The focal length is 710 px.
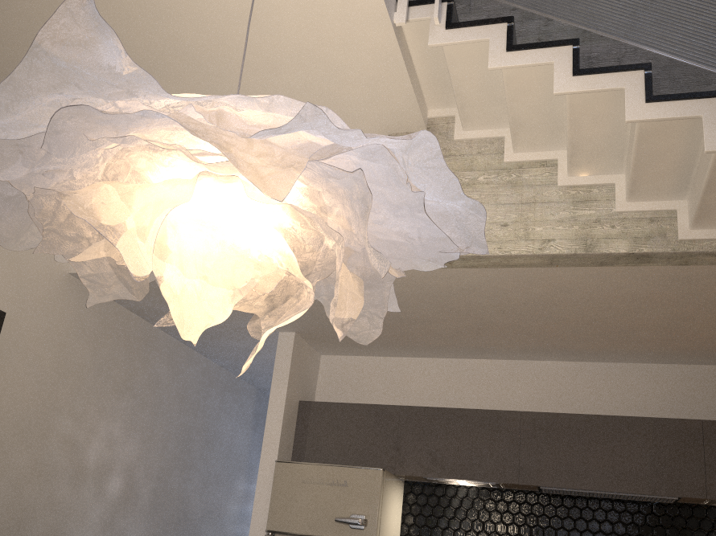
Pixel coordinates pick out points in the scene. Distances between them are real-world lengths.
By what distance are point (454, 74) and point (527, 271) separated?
1.16 metres

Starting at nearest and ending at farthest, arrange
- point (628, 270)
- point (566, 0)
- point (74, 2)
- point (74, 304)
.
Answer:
point (74, 2)
point (566, 0)
point (628, 270)
point (74, 304)

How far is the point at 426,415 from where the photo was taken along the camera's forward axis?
5.37 m

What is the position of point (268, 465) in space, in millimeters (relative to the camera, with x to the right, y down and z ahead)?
(-671, 1481, 5258)

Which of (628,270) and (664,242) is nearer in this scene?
(664,242)

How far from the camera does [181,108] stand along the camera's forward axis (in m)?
1.54

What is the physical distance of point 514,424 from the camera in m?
5.17

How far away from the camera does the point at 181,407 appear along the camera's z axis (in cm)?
627

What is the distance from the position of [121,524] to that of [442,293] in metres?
3.11

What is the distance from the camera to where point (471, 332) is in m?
5.17

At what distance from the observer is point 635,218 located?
375 centimetres

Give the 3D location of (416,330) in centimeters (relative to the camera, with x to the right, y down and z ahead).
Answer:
(43, 47, 527)

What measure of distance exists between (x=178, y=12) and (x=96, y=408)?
116 inches

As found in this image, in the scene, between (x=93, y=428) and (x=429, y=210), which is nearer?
(x=429, y=210)

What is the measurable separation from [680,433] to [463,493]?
5.28ft

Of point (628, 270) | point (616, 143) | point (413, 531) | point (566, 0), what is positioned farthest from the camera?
point (413, 531)

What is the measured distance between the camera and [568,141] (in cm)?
362

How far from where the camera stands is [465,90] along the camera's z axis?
3879 millimetres

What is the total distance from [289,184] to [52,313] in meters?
4.05

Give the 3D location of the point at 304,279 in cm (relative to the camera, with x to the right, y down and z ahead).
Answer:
(-12, 3, 158)

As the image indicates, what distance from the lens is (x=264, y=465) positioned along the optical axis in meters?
5.27

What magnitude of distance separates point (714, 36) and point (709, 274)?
52.8 inches

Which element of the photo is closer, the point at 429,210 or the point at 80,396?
the point at 429,210
